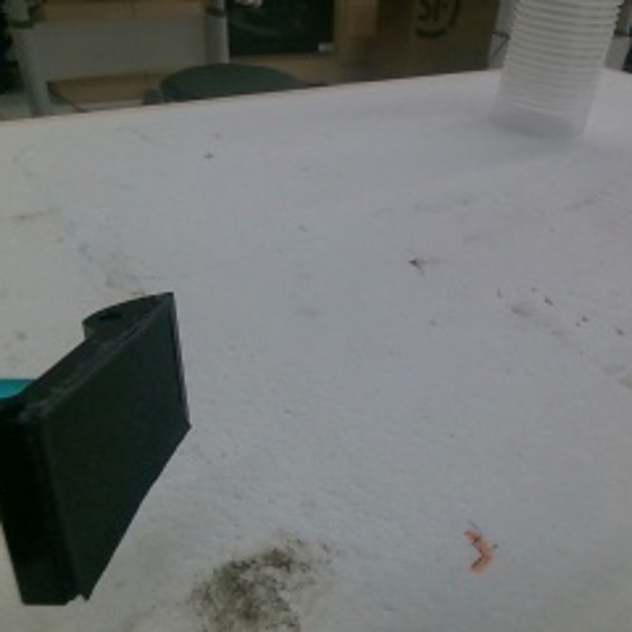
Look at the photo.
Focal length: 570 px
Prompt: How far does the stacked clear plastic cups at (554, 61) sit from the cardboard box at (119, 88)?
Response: about 68.6 inches

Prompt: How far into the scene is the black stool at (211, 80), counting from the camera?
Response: about 46.7 inches

